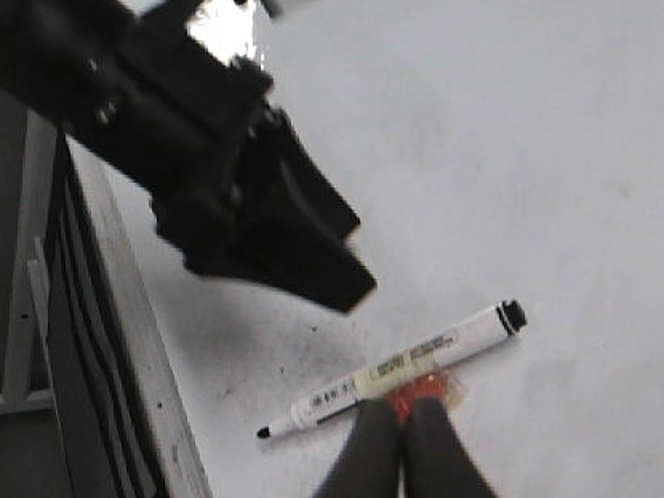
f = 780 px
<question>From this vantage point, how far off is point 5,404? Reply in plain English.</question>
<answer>Somewhere near 129.0 centimetres.</answer>
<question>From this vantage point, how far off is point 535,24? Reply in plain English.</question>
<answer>Somewhere near 42.2 centimetres.</answer>
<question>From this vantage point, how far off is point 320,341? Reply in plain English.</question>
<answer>Somewhere near 39.9 centimetres.</answer>
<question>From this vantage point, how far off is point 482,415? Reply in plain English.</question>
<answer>Somewhere near 33.6 centimetres.</answer>
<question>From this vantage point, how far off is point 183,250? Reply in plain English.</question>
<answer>Somewhere near 29.3 centimetres.</answer>
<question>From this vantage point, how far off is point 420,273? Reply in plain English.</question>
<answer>Somewhere near 38.7 centimetres.</answer>
